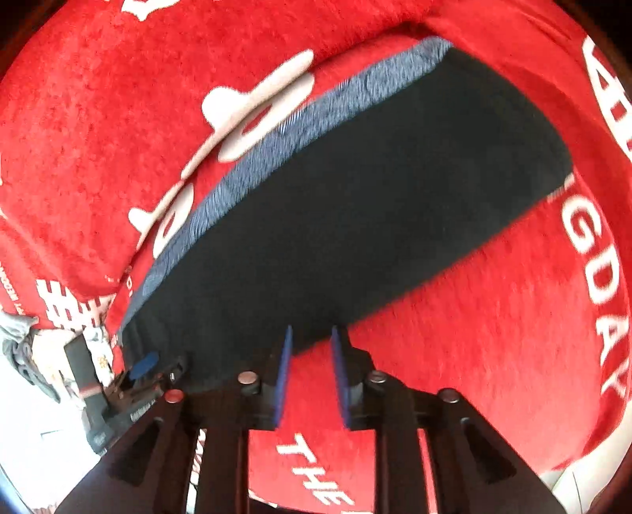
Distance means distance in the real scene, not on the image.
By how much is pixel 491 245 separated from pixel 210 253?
0.23 m

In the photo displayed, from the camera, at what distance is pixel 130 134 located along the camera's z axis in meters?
0.19

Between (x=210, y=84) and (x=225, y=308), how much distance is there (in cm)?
22.6

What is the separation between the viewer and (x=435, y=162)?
13.1 cm

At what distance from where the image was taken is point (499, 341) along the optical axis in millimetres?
113

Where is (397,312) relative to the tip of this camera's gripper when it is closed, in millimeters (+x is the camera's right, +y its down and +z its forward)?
(54, -8, 17)

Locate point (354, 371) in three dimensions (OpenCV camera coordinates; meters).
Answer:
(0.016, 0.038, 0.083)

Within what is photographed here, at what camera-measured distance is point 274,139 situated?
0.625 feet

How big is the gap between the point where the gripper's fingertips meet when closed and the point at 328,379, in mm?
68

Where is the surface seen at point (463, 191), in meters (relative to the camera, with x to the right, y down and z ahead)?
(0.094, -0.047, 0.123)

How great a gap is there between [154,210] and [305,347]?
0.28 meters

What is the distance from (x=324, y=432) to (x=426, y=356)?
0.11m

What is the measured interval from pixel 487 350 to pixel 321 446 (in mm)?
161

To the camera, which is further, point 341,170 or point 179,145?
point 179,145

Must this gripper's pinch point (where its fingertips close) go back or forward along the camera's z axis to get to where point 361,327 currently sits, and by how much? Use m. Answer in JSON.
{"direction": "forward", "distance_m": 0.030}

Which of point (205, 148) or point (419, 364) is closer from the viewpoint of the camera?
point (419, 364)

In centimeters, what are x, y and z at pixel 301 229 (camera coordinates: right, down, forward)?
(-0.7, -2.9, 17.7)

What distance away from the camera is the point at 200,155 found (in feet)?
0.80

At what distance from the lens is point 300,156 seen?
0.18m

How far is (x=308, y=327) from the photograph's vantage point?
0.17 meters

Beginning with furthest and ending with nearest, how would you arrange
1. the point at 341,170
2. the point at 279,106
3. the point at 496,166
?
1. the point at 279,106
2. the point at 341,170
3. the point at 496,166

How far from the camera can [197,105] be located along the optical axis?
193 millimetres

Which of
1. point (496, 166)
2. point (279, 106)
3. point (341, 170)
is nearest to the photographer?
point (496, 166)

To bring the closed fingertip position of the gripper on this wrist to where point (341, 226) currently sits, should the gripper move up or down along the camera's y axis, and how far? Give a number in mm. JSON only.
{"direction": "up", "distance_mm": 64}

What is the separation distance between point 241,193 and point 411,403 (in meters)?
0.20

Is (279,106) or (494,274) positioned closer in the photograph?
(494,274)

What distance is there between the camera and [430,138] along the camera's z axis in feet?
0.43
